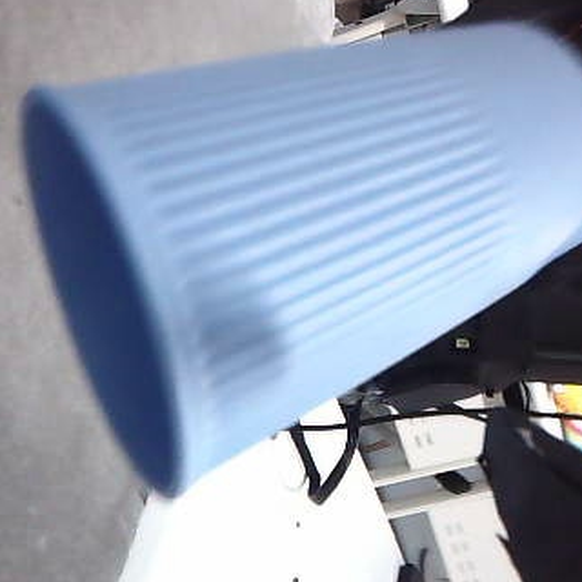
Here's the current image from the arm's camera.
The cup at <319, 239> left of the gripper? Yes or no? no
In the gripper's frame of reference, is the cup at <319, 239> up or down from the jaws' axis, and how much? 0.028 m up
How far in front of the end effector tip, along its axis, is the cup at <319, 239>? approximately 0.011 m
